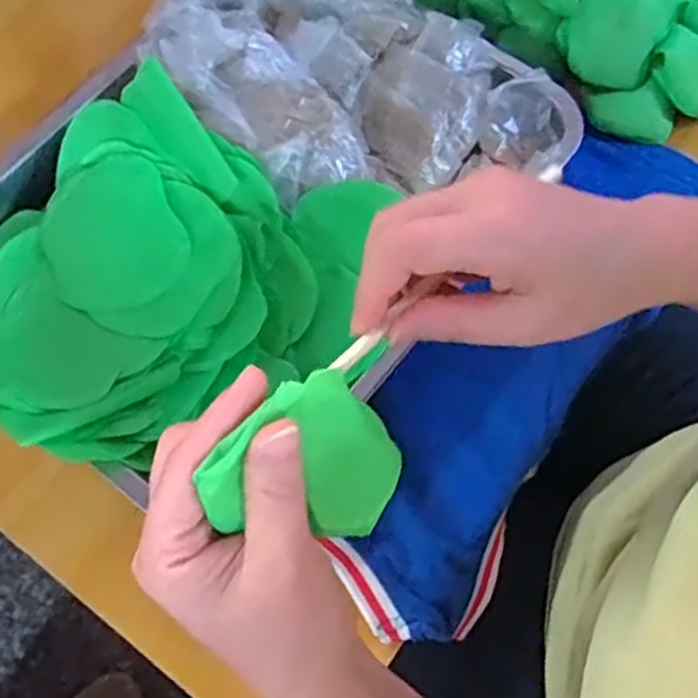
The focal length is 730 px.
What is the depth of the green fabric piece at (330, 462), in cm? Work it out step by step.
Endpoints: (192, 476), (400, 476)
Real span ≈ 7.3 cm
Span in the image = 400 - 192 = 208 px
Distance = focal length * real span / span in the image = 730 * 7.3 / 208 = 25.6 cm
